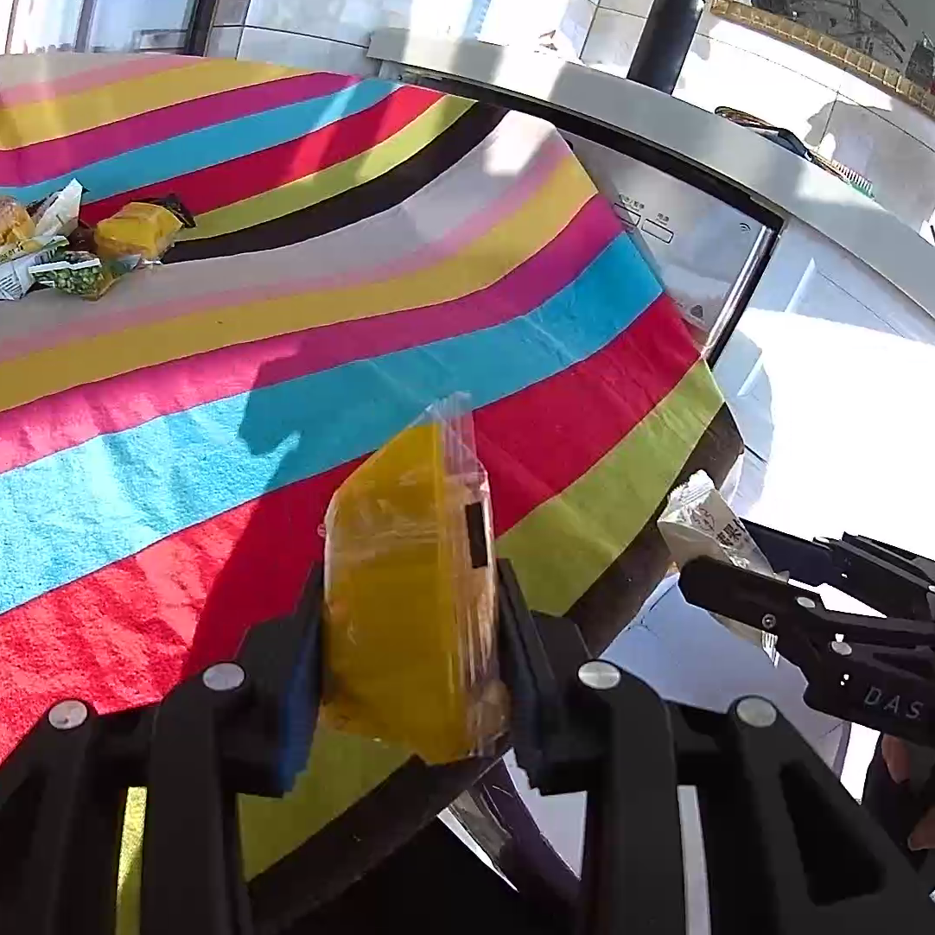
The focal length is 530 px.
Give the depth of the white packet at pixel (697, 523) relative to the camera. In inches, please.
7.4 inches
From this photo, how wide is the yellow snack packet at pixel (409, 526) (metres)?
0.034 metres
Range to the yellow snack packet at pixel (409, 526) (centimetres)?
10.3 centimetres
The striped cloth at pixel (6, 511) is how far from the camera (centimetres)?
15.7 centimetres
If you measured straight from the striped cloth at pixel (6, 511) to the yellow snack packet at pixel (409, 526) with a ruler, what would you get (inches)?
6.4 inches
